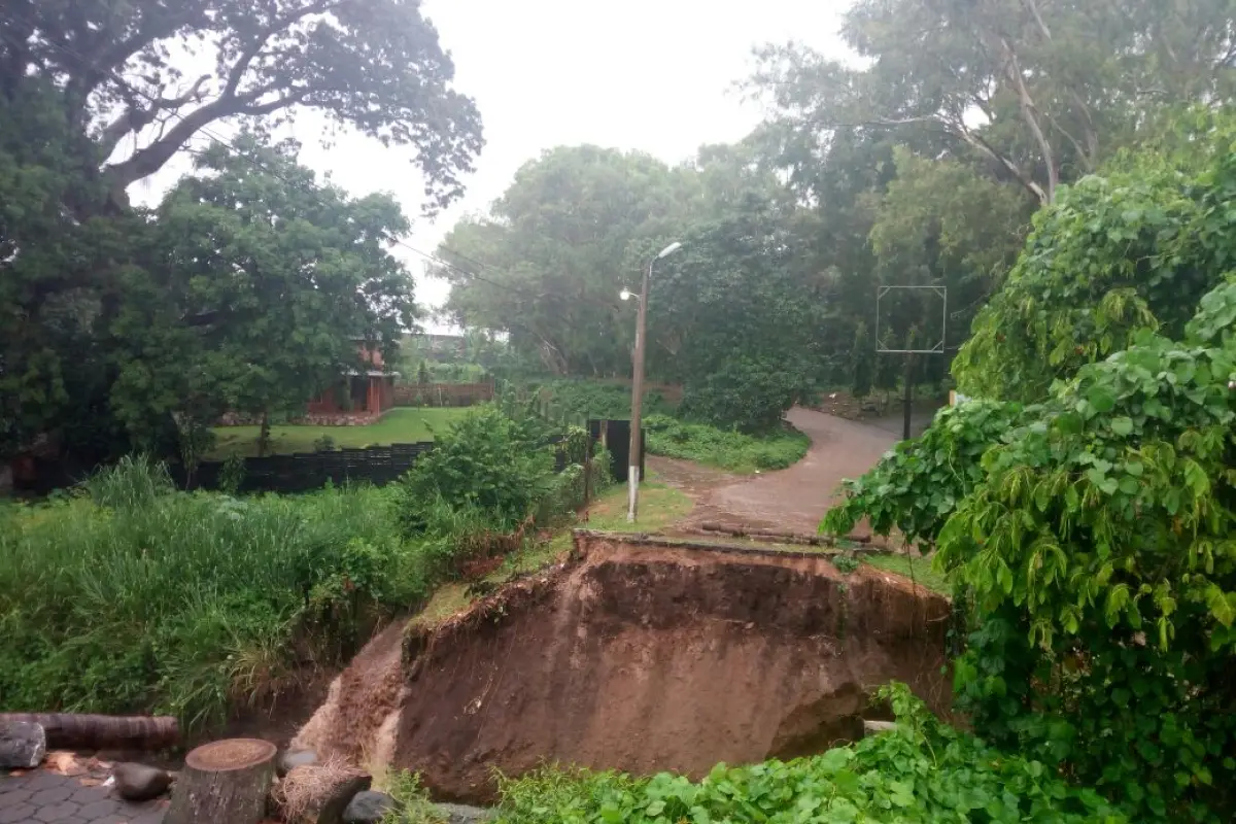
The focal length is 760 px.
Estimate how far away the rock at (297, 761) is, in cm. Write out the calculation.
Opposite edges: (277, 767), (315, 753)
True span: about 39.0 cm
Span in the image = sqrt((315 - 277)^2 + (767 - 753)^2) = 40 px
Distance = focal length * true span / span in the image = 760 * 39.0 / 40 = 741.0 cm
